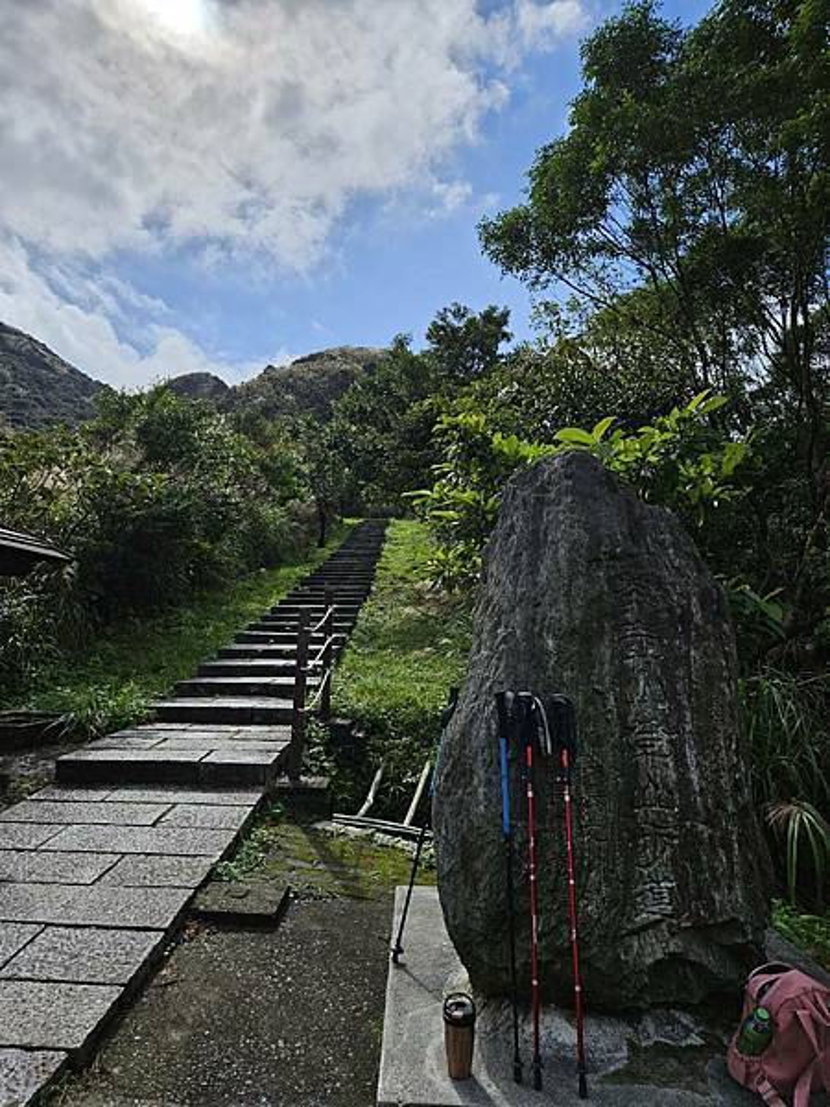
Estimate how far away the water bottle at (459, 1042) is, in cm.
220.5
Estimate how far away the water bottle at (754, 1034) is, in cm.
216.4
